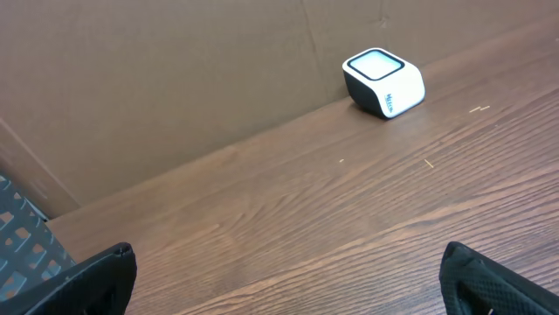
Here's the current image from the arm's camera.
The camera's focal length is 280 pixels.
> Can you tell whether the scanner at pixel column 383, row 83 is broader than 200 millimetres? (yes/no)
No
